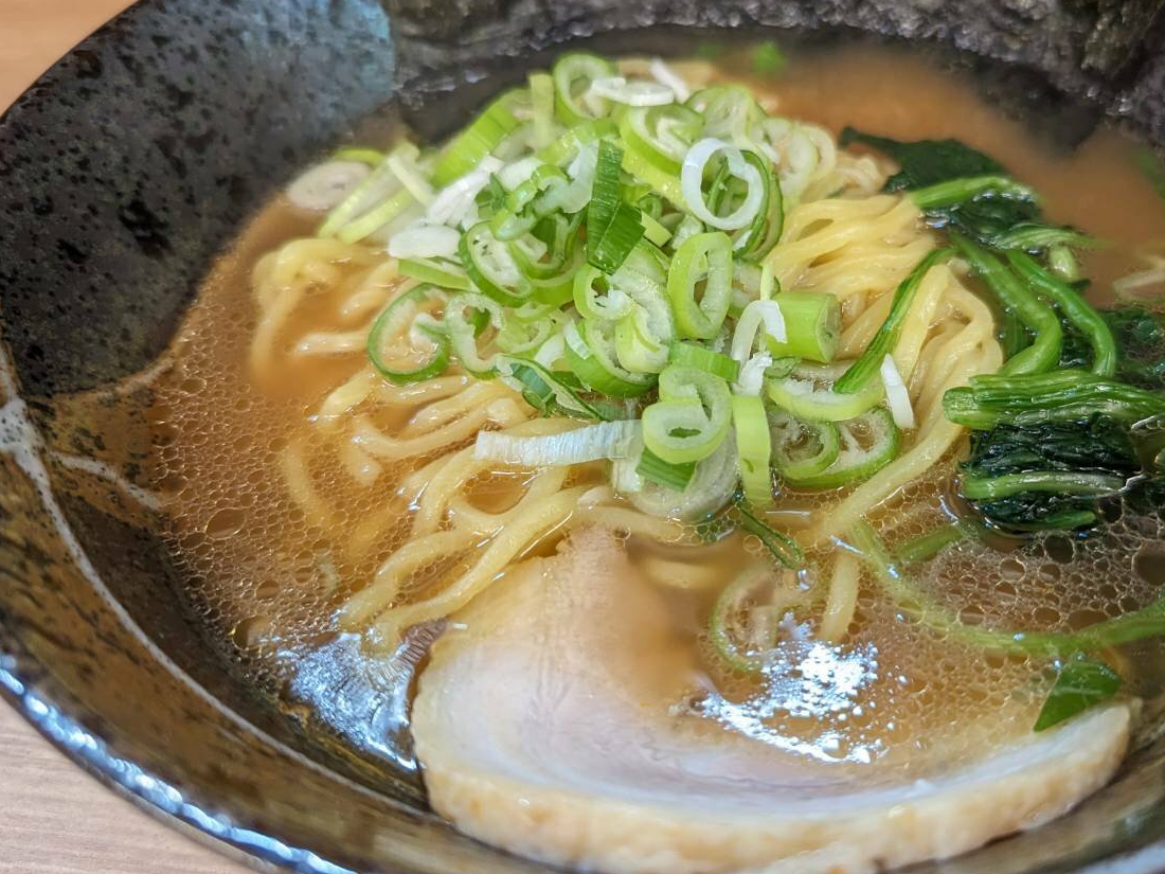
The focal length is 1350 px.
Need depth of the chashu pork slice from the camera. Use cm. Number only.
17.5
